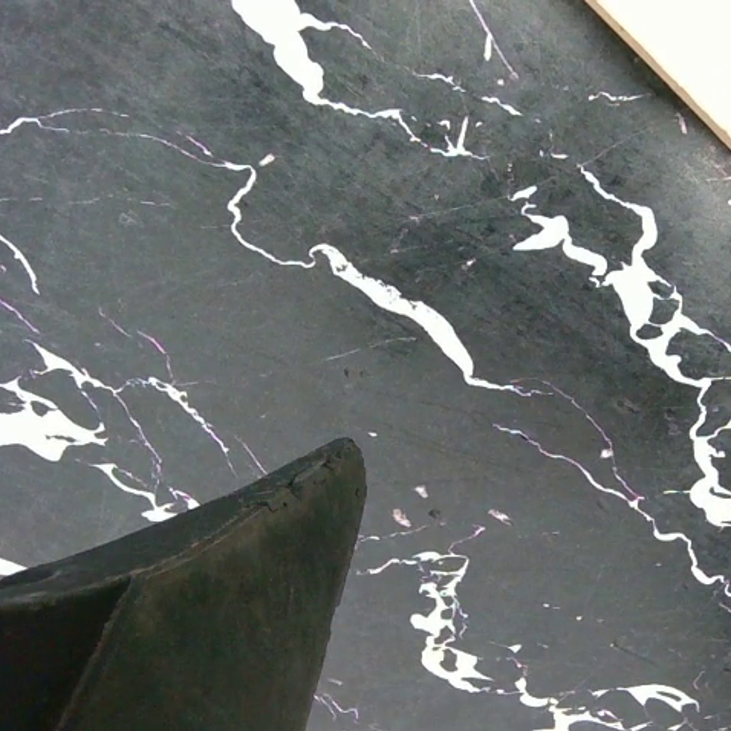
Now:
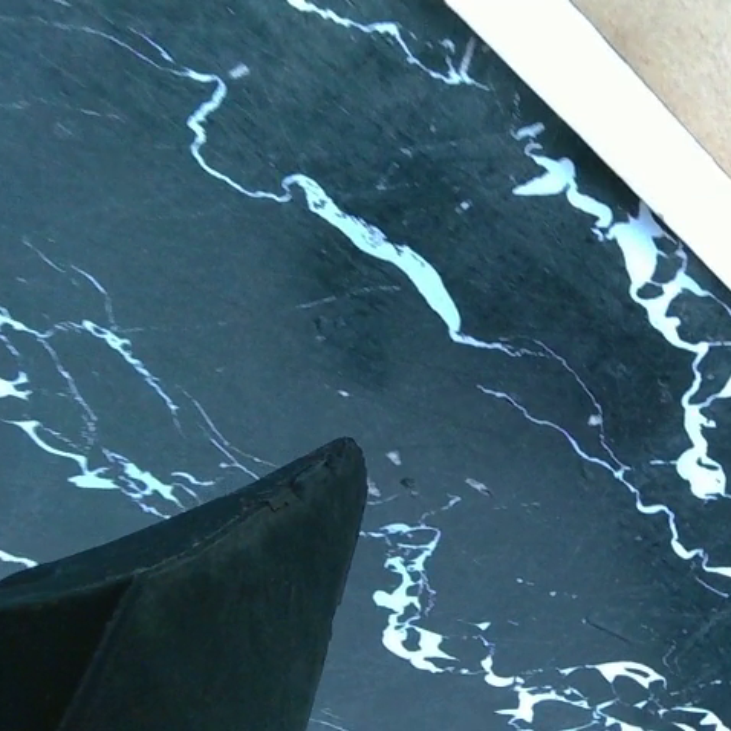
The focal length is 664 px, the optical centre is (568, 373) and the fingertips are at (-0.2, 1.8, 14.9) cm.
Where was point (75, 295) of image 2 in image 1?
[141, 356]
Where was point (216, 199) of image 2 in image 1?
[253, 269]
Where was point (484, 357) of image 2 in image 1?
[497, 397]
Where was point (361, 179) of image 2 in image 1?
[376, 245]
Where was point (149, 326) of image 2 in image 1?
[202, 380]
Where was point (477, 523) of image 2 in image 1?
[503, 551]
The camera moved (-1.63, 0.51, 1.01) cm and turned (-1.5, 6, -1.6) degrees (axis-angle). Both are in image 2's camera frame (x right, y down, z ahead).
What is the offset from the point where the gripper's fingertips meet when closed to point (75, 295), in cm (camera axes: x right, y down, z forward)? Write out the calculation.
Same point in image 1: (141, 356)
Lens distortion: small
Corrected for the turn = (141, 356) rotated by (1.5, -6, 1.6) degrees = (36, 323)
Parallax in x = 36 − 75 = -39 px
Pixels from centre = 36 − 568 = -532 px
Depth = (focal length × move right − pixels from centre × move ahead) / parallax = (664 × (-1.63) − (-532) × 1.01) / (-39) = (-1082.32 − (-537.32)) / (-39) = -545 / (-39) = 14.0 cm
Right of the camera ≈ -10.6 cm
Down from the camera ≈ -1.6 cm
From the fingertips = (right, down, depth) − fingertips = (-10.6, -1.6, 14.0) − (-0.2, 1.8, 14.9) = (-10.4, -3.4, -0.9) cm
Between the fingers? no
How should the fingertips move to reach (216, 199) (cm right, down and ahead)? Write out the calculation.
Same point in image 1: (253, 269)
Lens distortion: small
Corrected for the turn = (253, 269) rotated by (1.5, -6, 1.6) degrees = (165, 234)
Parallax in x = 165 − 216 = -51 px
Pixels from centre = 165 − 568 = -403 px
Depth = (focal length × move right − pixels from centre × move ahead) / parallax = (664 × (-1.63) − (-403) × 1.01) / (-51) = (-1082.32 − (-407.03)) / (-51) = -675.29 / (-51) = 13.2 cm
Right of the camera = (x − centre x) × depth / focal length = (216 − 568) × 13.2 / 664 = -7.0 cm
Down from the camera = (y − centre y) × depth / focal length = (199 − 373) × 13.2 / 664 = -3.5 cm
From the fingertips = (right, down, depth) − fingertips = (-7.0, -3.5, 13.2) − (-0.2, 1.8, 14.9) = (-6.8, -5.3, -1.7) cm
Between the fingers? no
